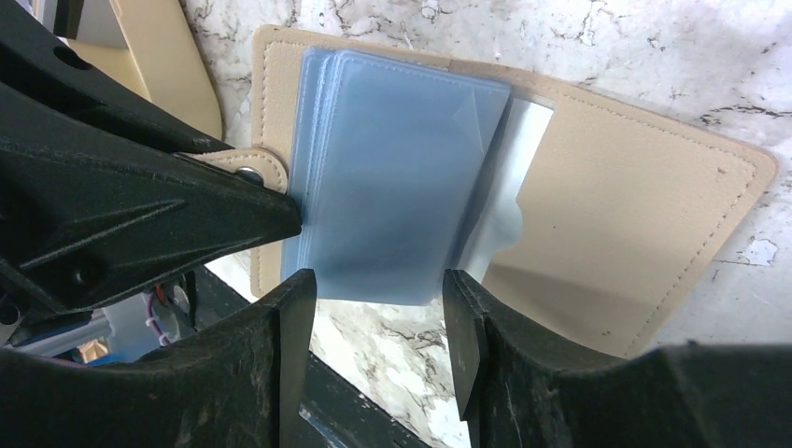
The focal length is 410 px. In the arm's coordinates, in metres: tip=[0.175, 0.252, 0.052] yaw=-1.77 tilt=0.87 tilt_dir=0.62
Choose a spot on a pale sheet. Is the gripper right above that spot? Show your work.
Pale sheet: pixel (529, 140)
Spot straight below the gripper: (394, 269)
Error right in the picture ≈ 0.035 m
Error up in the picture ≈ 0.048 m
Picture right, in the arm's axes = (cos(yaw), sin(yaw)) = (cos(-1.77), sin(-1.77)) = (-0.198, -0.980)
Picture up, in the arm's axes = (-sin(yaw), cos(yaw)) = (0.980, -0.198)
Move = error right × picture right + error up × picture up = 0.035 × (-0.198, -0.980) + 0.048 × (0.980, -0.198) = (0.040, -0.044) m
New position = tip + move = (0.175, 0.252) + (0.040, -0.044) = (0.215, 0.208) m
Distance to move = √(0.040² + (-0.044)²) = 0.059 m
Lined up (within 0.02 m)? 0.059 ≥ 0.02, so no
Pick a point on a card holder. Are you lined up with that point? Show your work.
Card holder: pixel (616, 224)
Spot straight below the gripper: (394, 269)
Error right in the picture ≈ 0.067 m
Error up in the picture ≈ 0.024 m
Picture right, in the arm's axes = (cos(yaw), sin(yaw)) = (cos(-1.77), sin(-1.77)) = (-0.198, -0.980)
Picture up, in the arm's axes = (-sin(yaw), cos(yaw)) = (0.980, -0.198)
Move = error right × picture right + error up × picture up = 0.067 × (-0.198, -0.980) + 0.024 × (0.980, -0.198) = (0.010, -0.070) m
New position = tip + move = (0.175, 0.252) + (0.010, -0.070) = (0.185, 0.182) m
Distance to move = √(0.010² + (-0.070)²) = 0.071 m
Lined up (within 0.02 m)? 0.071 ≥ 0.02, so no
